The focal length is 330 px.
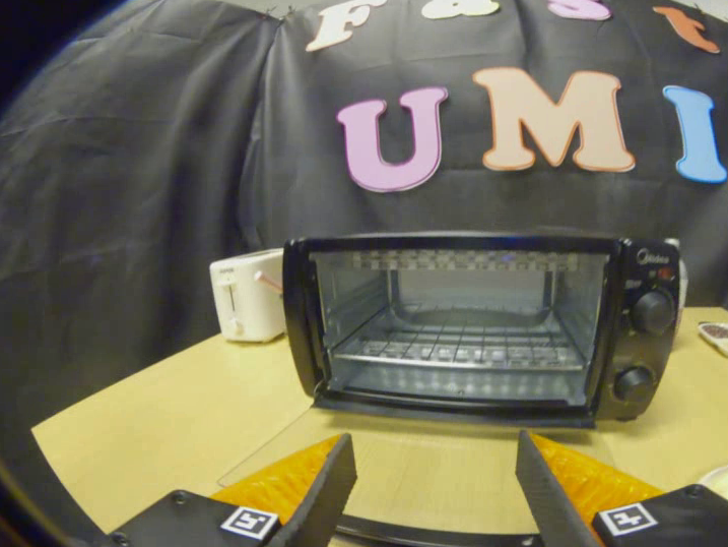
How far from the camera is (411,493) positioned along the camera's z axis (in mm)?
205

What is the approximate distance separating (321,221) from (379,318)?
531 mm

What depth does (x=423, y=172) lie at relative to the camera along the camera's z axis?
75.8 cm

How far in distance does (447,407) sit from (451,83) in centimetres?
80.6

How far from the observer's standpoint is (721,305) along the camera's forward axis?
0.463m

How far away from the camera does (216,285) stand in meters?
0.557

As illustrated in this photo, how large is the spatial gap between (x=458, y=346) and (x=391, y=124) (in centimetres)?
66.2

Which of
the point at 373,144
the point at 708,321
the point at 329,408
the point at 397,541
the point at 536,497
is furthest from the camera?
the point at 373,144

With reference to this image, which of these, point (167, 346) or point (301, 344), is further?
point (167, 346)

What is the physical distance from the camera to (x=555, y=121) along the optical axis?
1.938 ft

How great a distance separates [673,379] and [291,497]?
47.4 cm

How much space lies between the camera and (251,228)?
100.6 cm

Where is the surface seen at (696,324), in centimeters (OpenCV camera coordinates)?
(65.9, 9.8, 41.2)

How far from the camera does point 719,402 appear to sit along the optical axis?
0.626ft

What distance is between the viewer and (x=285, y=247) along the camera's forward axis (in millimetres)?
303

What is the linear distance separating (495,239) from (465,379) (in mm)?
175

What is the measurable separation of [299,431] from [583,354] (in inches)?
11.76

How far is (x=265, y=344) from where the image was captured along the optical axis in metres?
0.558

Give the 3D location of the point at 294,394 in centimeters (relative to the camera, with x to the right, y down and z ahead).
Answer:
(-9.3, 16.7, 38.4)

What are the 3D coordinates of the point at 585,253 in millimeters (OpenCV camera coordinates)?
(166, -22, 213)

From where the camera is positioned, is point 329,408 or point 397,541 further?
point 329,408

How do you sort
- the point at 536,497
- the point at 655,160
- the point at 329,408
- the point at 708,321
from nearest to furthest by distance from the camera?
the point at 536,497
the point at 329,408
the point at 708,321
the point at 655,160
